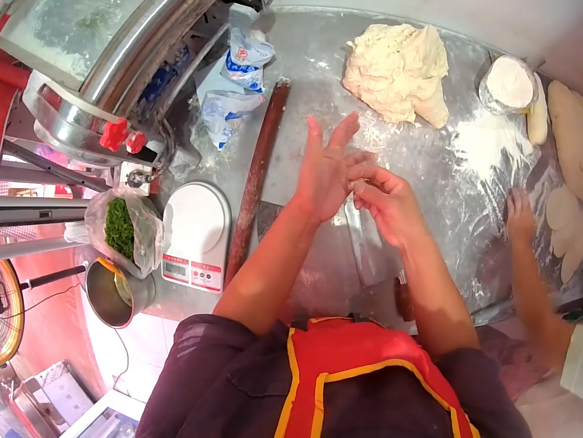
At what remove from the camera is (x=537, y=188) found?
47.9cm

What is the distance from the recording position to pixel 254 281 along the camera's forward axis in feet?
1.032

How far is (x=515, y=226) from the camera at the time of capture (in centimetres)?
43.2

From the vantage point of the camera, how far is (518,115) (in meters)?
0.470

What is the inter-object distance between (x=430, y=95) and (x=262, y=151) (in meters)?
0.357

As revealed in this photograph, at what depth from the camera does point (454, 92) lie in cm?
49.0

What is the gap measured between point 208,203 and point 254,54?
297mm

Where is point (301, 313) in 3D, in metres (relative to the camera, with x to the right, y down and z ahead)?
(0.020, 0.207, 0.551)

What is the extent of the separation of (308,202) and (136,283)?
44.0cm

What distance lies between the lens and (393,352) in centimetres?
21.9

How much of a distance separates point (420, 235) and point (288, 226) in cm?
17.0

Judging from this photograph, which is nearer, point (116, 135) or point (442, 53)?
point (116, 135)

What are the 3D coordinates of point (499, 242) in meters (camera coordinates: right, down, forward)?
(0.518, 0.061, 0.497)

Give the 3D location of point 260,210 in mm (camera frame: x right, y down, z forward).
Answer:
(-62, -16, 527)

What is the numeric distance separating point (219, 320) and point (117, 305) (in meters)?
0.423

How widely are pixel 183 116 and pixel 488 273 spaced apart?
826mm

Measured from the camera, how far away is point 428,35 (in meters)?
0.368

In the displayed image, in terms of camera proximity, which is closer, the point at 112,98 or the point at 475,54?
the point at 112,98

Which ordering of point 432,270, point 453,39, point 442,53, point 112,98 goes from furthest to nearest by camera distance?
point 453,39, point 442,53, point 432,270, point 112,98

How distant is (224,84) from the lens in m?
0.512

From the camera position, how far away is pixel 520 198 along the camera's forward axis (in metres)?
0.453

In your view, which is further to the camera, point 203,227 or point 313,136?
point 203,227

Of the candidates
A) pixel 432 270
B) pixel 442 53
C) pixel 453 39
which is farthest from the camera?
pixel 453 39
